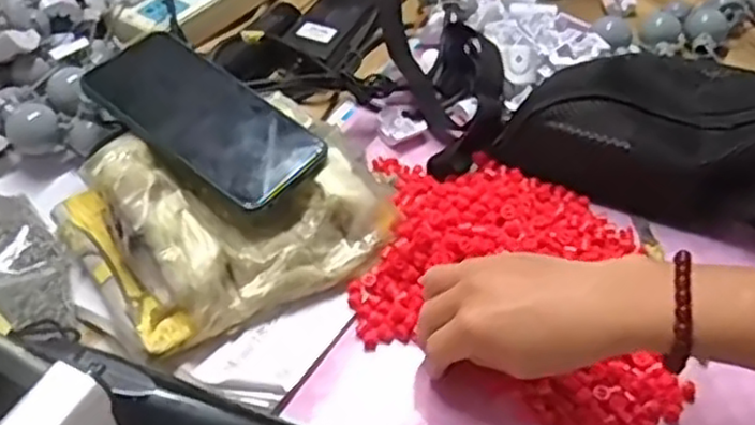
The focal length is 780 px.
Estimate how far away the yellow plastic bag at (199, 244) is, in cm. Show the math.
Edge pixels: (88, 272), (358, 157)
Actual span parallel to the image plane ≈ 19.0 cm
Span in pixels = √((358 − 88)² + (272 − 157)²) = 293 px
Distance = focal length × actual span / span in pixels = 780 × 19.0 / 293 = 50.6 cm
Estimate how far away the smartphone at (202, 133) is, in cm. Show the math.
Edge pixels: (113, 55), (295, 185)
Actual span parallel to the image plane ≈ 14.7 cm
Span in pixels = √((295 − 113)² + (185 − 55)²) = 224 px
Distance = focal length × actual span / span in pixels = 780 × 14.7 / 224 = 51.2 cm
